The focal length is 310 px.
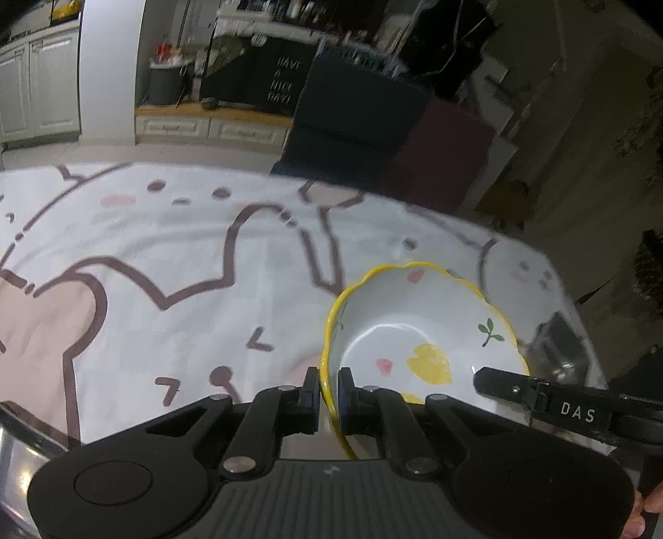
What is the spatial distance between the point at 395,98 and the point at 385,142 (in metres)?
0.169

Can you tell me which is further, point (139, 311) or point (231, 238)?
point (231, 238)

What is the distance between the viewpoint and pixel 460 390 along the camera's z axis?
7.99 inches

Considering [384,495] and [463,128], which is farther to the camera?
[463,128]

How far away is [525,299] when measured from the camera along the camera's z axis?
0.433 meters

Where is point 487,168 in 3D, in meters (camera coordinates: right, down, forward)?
(1.146, -0.980, 1.912)

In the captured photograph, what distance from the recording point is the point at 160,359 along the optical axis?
0.219 m

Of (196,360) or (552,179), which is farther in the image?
(552,179)

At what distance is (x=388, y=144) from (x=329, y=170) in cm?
22.3

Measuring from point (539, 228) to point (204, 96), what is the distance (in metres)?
2.823

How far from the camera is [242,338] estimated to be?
255 mm

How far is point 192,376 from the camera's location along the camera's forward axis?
0.221 m

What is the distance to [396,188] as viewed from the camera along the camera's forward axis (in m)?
1.789

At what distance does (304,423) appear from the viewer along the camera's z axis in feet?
0.323

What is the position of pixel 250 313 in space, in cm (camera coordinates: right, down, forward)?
(-7.2, 1.1, 27.1)

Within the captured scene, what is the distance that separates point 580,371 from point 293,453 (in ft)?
1.345

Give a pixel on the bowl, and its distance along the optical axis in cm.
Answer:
(419, 331), 21.3 cm

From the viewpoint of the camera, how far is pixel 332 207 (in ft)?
1.291
